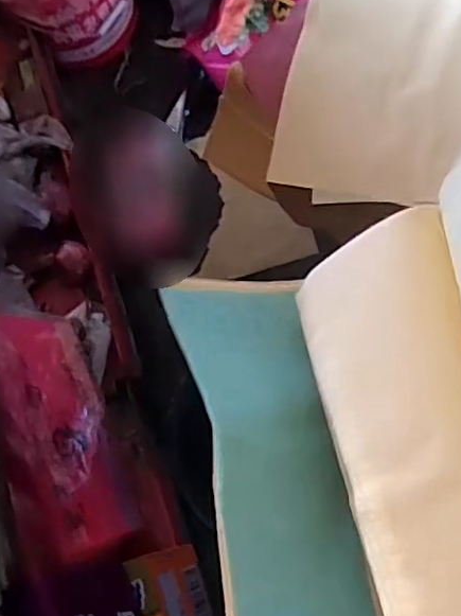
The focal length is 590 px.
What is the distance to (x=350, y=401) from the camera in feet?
1.037

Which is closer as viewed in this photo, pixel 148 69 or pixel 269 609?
pixel 269 609

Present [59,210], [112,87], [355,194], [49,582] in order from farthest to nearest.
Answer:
1. [112,87]
2. [59,210]
3. [355,194]
4. [49,582]

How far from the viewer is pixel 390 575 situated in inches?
10.76

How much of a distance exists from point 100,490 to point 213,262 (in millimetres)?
456

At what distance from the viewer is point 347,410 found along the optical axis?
31.6 cm

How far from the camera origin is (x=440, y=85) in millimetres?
589

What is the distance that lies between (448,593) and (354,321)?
15.4 cm

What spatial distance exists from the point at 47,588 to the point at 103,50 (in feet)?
3.257

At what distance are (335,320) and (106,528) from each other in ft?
1.784

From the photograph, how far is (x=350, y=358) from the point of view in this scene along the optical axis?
0.325 m

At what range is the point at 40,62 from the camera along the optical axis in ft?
3.776

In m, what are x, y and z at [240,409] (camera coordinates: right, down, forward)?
(0.006, 0.058, 0.333)

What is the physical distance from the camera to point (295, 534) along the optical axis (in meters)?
0.318

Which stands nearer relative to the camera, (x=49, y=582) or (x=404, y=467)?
(x=404, y=467)

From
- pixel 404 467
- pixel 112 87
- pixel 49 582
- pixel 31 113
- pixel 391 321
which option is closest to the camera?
pixel 404 467

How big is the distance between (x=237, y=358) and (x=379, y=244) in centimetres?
10.5

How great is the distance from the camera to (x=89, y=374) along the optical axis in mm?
884

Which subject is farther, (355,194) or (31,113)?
(31,113)

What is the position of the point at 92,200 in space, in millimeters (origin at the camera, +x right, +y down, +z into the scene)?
(-219, -166, 1123)

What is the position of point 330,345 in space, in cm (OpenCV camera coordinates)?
(5.9, 2.2, 34.0)

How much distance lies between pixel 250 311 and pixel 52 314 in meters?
0.641

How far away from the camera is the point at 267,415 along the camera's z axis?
1.126 feet
